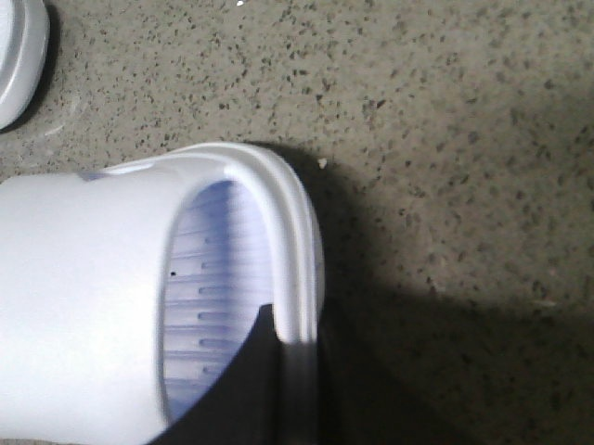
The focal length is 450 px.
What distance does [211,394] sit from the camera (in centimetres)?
7.6

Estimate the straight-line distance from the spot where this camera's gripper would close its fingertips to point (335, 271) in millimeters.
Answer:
30

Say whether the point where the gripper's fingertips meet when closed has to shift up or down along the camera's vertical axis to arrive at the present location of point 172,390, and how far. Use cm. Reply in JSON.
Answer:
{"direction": "down", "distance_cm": 2.3}

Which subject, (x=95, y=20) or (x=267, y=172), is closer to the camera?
(x=267, y=172)

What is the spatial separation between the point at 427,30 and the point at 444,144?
3.6cm

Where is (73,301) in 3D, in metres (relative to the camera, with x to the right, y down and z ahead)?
(-0.060, 0.023, 0.120)

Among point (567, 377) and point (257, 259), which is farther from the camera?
point (257, 259)

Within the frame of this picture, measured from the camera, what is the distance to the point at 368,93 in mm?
144

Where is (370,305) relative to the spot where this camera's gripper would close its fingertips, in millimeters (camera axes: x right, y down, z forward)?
(20, -5, 16)

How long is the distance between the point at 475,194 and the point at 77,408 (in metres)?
0.118

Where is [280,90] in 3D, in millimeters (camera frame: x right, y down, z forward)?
(-7, -44, 164)

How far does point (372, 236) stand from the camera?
13.6 cm

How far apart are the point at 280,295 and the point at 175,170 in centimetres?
5.5

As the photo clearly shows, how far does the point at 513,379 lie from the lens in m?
0.111

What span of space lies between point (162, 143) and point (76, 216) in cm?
7.2

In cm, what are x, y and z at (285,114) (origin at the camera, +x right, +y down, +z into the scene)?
(-0.5, -3.5, 16.1)

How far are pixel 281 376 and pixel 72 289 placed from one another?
6.9 cm

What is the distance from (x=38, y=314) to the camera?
0.402 ft

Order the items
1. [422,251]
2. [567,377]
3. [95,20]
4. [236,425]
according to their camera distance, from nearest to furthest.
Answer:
1. [236,425]
2. [567,377]
3. [422,251]
4. [95,20]

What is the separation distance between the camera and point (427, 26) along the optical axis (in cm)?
13.6

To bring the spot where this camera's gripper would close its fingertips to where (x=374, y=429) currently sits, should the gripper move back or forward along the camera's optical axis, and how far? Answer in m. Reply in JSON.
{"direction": "back", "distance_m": 0.054}

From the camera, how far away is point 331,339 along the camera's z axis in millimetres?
91

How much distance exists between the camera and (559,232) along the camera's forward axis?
0.110 metres

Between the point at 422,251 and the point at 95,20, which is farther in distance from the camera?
the point at 95,20

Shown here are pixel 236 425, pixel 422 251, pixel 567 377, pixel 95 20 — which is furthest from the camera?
pixel 95 20

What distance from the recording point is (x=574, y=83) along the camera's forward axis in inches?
4.43

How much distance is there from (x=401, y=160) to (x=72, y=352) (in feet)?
0.339
